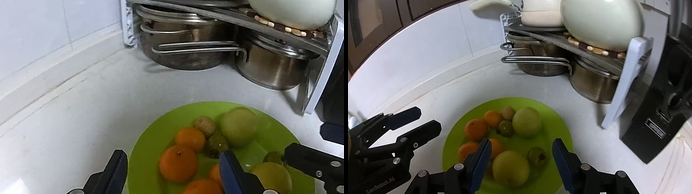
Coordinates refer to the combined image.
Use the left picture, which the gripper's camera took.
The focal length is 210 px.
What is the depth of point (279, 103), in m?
0.336
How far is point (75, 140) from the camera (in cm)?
26.8
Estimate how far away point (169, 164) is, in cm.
20.6
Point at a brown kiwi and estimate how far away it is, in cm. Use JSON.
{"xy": [204, 126], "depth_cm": 25.5}
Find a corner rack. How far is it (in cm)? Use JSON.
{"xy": [230, 12], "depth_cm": 30.4}
